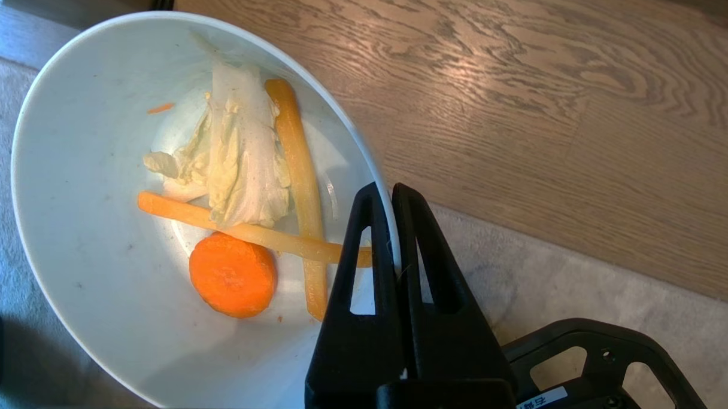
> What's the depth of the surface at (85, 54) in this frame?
103 mm
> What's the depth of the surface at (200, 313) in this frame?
149 mm
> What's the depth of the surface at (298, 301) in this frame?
152 mm
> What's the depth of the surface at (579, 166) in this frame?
703 mm
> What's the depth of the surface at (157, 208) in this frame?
143 mm
